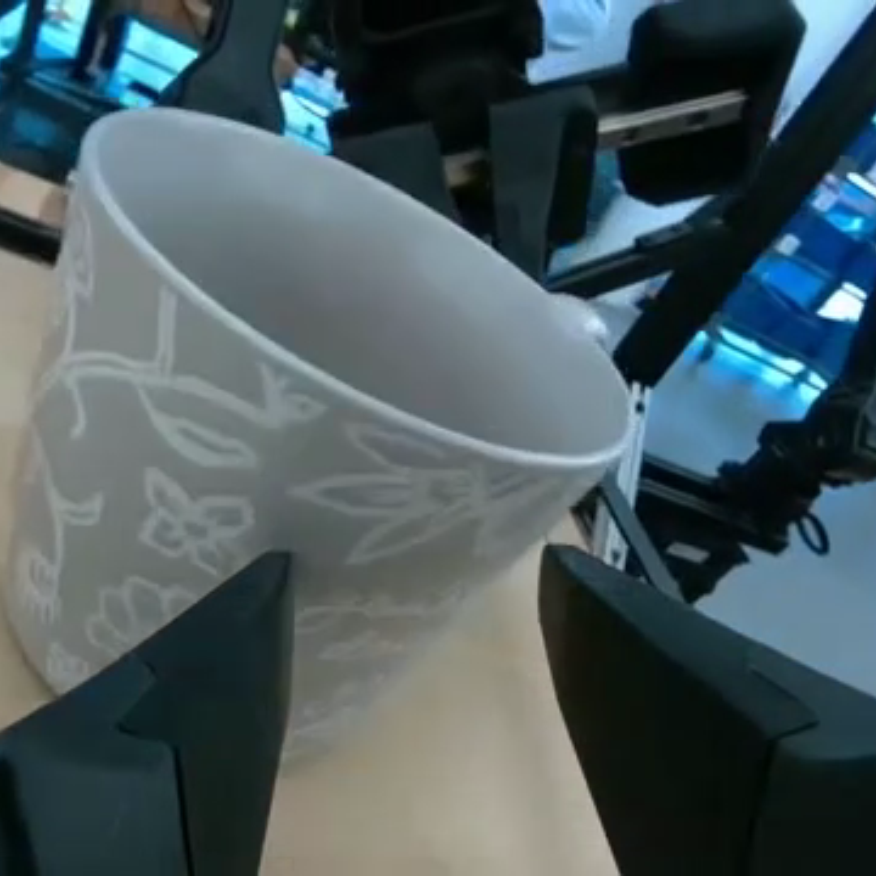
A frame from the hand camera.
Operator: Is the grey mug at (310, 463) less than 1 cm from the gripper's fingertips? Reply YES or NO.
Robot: NO.
